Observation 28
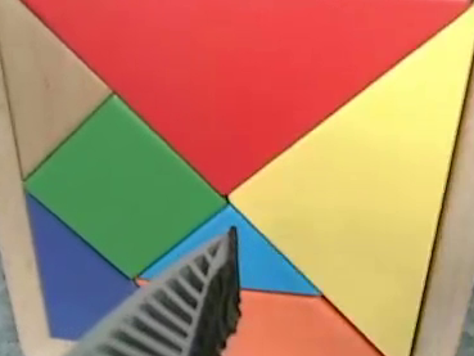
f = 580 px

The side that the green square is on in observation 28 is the left.
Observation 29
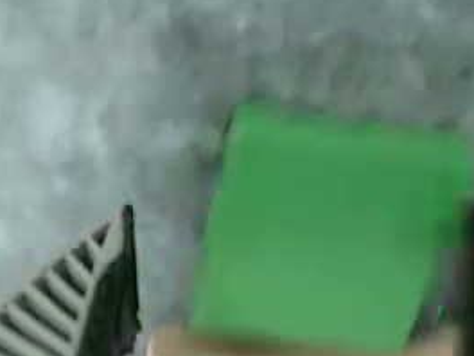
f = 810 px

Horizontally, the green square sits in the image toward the right.
